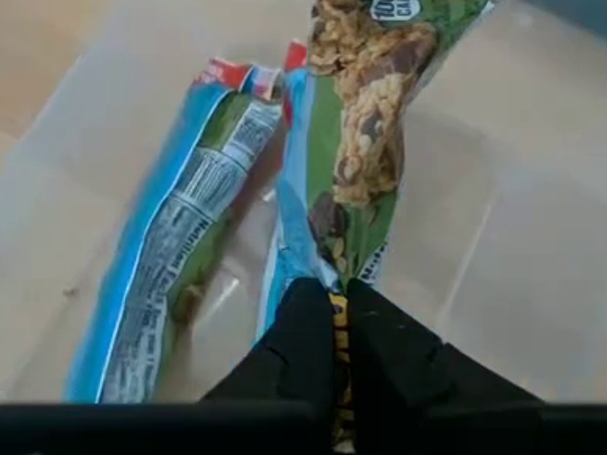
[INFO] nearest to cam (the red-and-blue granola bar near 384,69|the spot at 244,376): The spot at 244,376
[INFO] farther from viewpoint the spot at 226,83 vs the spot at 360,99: The spot at 226,83
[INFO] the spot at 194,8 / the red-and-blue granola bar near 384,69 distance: 12.2cm
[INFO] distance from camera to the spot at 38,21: 19.6cm
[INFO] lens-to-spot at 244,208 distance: 17.6cm
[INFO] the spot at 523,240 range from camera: 17.6cm
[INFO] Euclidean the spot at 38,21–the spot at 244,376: 19.4cm
